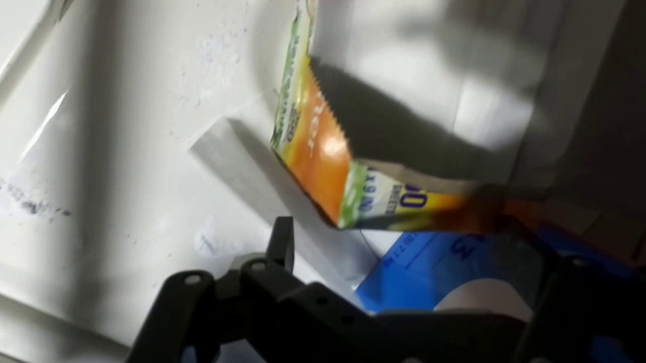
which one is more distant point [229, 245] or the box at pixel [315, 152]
Point [229, 245] is further.
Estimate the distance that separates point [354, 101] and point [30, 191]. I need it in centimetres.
They're about 21.6 centimetres apart.
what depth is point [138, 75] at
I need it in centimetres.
Around 23.1 centimetres.
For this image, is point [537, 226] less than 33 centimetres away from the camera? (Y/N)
Y
